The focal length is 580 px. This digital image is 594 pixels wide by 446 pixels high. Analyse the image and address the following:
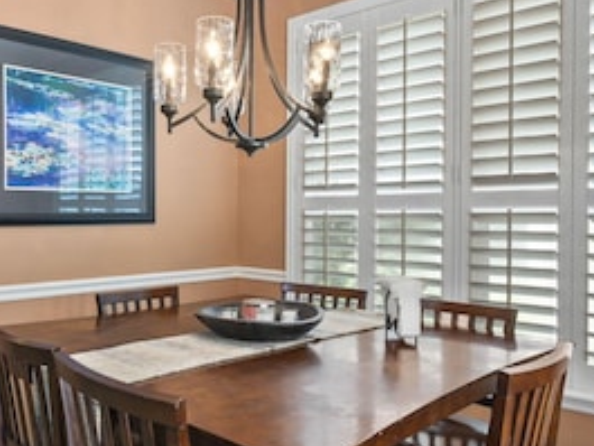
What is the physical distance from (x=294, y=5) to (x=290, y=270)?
1568 mm

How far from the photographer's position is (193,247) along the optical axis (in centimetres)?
340

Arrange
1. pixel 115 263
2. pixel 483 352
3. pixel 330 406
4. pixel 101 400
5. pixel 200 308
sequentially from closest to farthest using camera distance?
pixel 101 400
pixel 330 406
pixel 483 352
pixel 200 308
pixel 115 263

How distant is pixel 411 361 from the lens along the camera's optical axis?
1.72m

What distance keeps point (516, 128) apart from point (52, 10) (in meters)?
2.18

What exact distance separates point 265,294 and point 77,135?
4.99 ft

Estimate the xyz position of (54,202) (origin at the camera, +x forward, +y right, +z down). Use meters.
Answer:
(2.62, -1.19, -0.10)

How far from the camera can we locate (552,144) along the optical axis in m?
2.61

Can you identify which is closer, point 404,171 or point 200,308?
point 200,308

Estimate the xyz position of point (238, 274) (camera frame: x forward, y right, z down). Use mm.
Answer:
(3685, -408, 330)

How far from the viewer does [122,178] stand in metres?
2.96

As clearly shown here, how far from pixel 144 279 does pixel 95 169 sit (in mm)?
670

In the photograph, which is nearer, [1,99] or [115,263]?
[1,99]

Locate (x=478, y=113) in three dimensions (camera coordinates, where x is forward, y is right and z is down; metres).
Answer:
(2.77, 0.77, -0.50)

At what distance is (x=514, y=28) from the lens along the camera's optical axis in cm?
268

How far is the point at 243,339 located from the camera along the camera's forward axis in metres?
1.83

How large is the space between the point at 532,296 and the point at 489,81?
951 mm

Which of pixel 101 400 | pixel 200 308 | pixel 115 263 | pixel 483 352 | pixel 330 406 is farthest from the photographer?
pixel 115 263

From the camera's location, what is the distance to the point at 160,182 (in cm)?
317

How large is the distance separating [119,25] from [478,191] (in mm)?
1958

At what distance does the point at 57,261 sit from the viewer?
2.65 m

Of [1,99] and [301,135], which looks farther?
[301,135]

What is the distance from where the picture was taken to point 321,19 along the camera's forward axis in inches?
130
